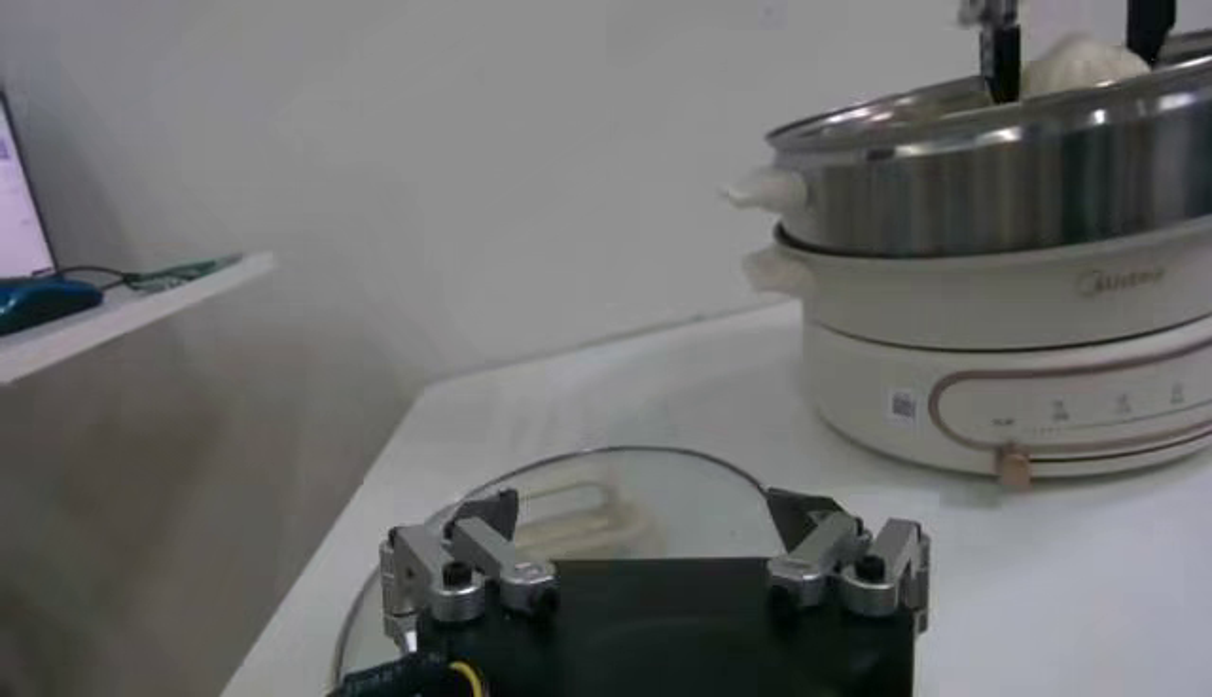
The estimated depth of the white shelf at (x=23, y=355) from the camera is 38.8 cm.
